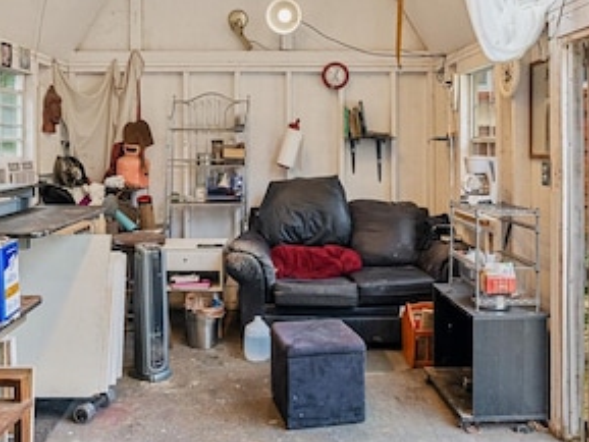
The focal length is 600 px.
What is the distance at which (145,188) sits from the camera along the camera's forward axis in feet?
16.4

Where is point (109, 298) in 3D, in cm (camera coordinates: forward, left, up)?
(307, 95, -38)

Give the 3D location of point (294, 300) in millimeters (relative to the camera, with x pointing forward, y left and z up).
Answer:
(4061, 8, -512)

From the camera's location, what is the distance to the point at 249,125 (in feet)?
16.7

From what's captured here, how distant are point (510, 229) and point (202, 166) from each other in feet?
8.44

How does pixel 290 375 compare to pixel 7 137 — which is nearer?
pixel 290 375

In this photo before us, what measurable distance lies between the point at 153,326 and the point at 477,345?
71.5 inches

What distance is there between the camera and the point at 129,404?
332cm

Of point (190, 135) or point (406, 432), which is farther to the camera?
point (190, 135)

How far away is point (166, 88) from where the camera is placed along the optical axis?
16.5ft

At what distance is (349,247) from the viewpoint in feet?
15.4

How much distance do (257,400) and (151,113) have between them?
2716mm

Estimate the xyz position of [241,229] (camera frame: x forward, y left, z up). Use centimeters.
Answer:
(507, 46, -5)

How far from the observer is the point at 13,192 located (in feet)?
10.7

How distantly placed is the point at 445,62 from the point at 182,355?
308 cm

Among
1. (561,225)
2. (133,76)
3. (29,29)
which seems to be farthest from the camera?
(133,76)

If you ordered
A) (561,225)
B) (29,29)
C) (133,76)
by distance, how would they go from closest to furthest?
(561,225) → (29,29) → (133,76)

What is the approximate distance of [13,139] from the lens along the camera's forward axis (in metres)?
4.27

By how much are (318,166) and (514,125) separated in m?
2.04

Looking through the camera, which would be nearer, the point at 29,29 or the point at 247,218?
the point at 29,29

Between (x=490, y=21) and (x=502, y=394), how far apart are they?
1.81 m

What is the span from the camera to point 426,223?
4719 mm

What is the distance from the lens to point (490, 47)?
278 cm
